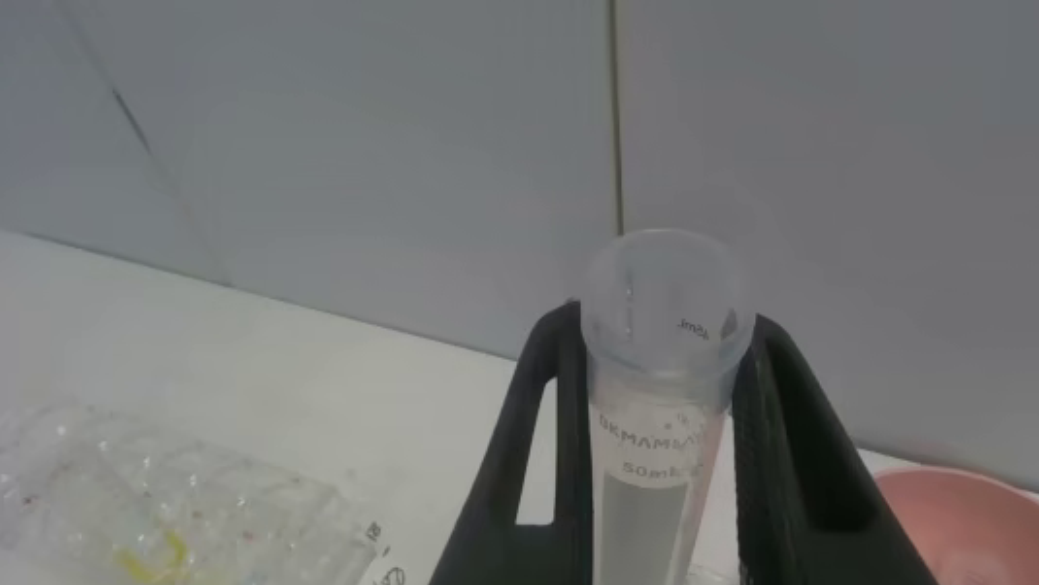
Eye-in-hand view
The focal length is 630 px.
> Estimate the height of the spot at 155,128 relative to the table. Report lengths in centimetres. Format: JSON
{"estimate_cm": 16.2}
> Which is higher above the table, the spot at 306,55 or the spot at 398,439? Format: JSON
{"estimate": "spot at 306,55"}
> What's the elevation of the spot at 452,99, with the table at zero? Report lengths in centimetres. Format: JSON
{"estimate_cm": 21.2}
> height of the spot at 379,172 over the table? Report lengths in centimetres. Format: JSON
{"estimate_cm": 15.5}
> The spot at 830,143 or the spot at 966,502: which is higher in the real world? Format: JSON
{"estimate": "spot at 830,143"}
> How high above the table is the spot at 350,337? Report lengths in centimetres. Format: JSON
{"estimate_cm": 0.0}
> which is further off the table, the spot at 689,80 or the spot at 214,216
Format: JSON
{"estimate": "spot at 689,80"}
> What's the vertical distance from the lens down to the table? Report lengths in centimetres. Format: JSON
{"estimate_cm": 35.9}
